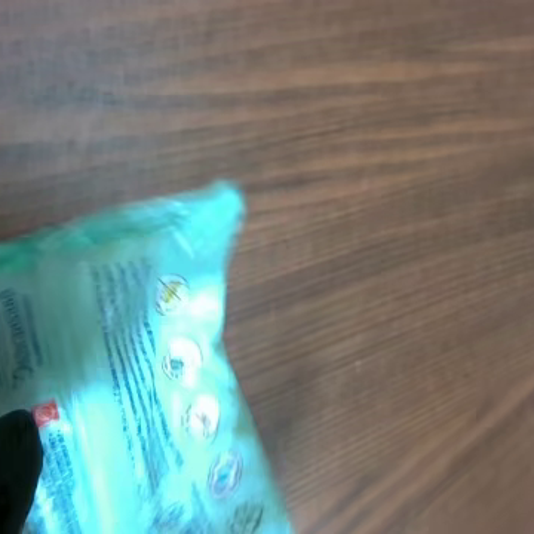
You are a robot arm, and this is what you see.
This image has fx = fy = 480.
**Quick one: is the teal packet leftward of the tool tip? Yes or no?**
Yes.

**Along the direction of approach, how far does the teal packet lie ahead of the tips?**
2.8 centimeters.

